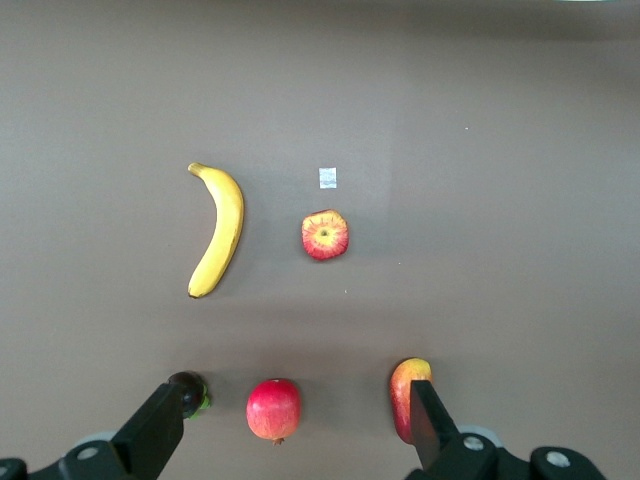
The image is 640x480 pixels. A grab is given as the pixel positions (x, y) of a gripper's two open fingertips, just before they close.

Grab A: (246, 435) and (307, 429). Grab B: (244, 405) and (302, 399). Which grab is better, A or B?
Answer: B

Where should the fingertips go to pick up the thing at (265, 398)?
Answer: [[242, 403], [305, 417]]

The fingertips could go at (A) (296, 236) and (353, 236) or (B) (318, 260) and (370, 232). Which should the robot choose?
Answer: A

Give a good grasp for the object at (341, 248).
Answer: [[295, 235], [353, 234]]

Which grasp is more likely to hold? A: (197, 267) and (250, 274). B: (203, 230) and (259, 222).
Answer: B

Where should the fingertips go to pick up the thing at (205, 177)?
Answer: [[208, 231], [250, 231]]

